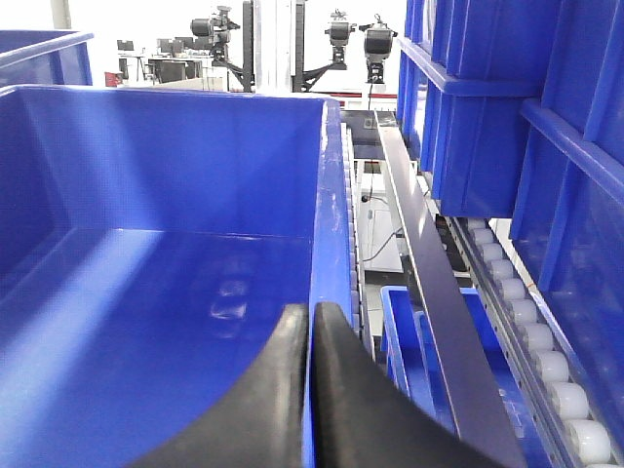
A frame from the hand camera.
Prompt: To grab the steel rail @ (420, 263), do I steer left or right?
Response: right

Prompt: Where does the blue bin @ (332, 254) sit, left or right, with respect to the gripper?
Response: right

Prompt: Checking: how far is the steel rail @ (420, 263) from my camera right now, in cm? A rough figure will do. Number only.
Response: 49

Prompt: remaining gripper advance to the blue bin @ (332, 254), in cm? A rough figure will do. Number only.
Response: 11

